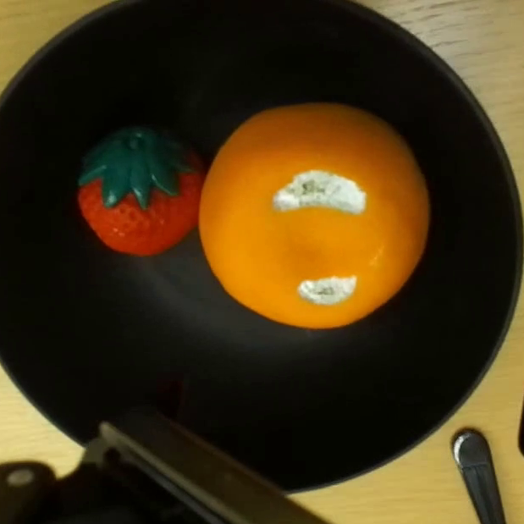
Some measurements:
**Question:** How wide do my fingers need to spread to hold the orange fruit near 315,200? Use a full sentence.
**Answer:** From the image, the width of the orange fruit near 315,200 is estimated at 7.1cm.

